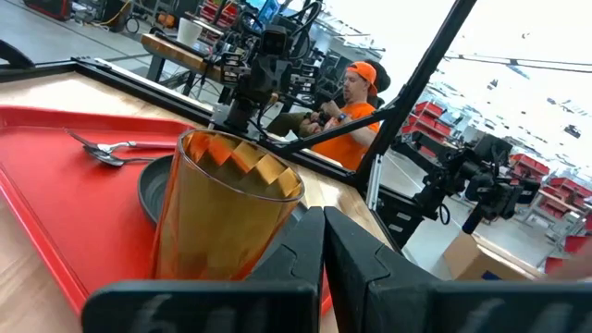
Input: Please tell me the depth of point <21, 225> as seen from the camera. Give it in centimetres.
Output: It's 25.9 cm away.
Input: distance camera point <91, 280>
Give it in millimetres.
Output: Close to 260 mm.
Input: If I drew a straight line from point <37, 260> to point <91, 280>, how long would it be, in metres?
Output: Roughly 0.046 m in a straight line.
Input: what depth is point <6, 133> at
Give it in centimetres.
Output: Roughly 37.5 cm from the viewpoint.
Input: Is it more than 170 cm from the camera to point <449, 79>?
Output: yes
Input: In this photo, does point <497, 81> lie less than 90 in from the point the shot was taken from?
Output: no
